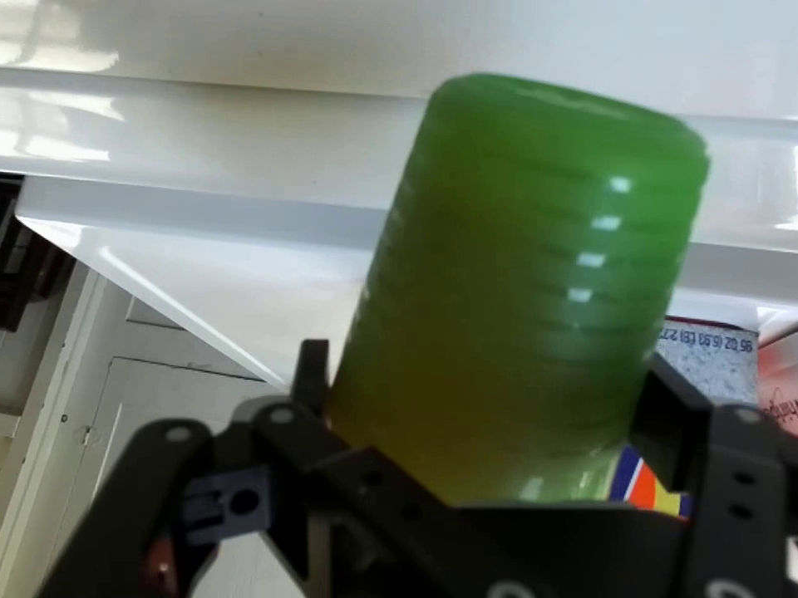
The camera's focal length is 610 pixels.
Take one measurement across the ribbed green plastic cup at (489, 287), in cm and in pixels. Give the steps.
Physical span ≈ 6.5 cm
Endpoints: (376, 252), (655, 340)
Apparent span = √((655 − 376)² + (340 − 252)²) = 293 px
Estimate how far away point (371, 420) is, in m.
0.14
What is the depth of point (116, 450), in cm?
137.4
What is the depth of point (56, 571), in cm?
8.1
